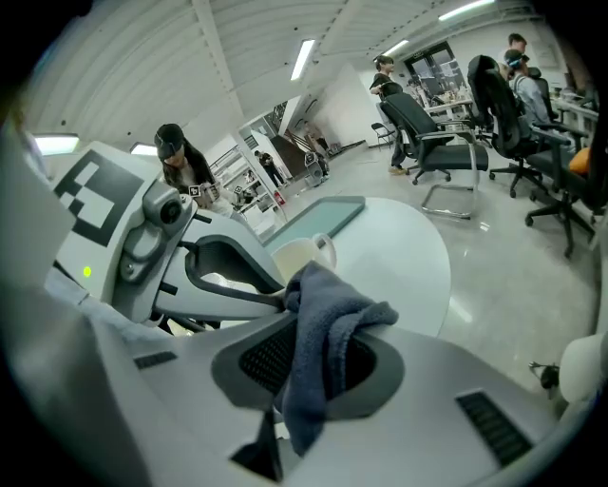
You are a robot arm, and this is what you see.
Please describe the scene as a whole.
The scene is a bright indoor workspace viewed through a fisheye lens, with grey and white mechanical parts and a dark bluish cloth in the foreground. A pale mug and a flat greenish board are on a round white table. Several people, black office chairs and cluttered desks are visible in the background.
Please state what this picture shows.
The picture shows a wide-angle view from a robotic device holding a dark cloth near a round white table, in a bright workspace with several people and office chairs.
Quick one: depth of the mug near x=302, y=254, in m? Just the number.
0.17
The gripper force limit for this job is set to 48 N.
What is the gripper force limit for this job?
The gripper force limit for this job is 48 N.
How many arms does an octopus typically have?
An octopus typically has eight arms.
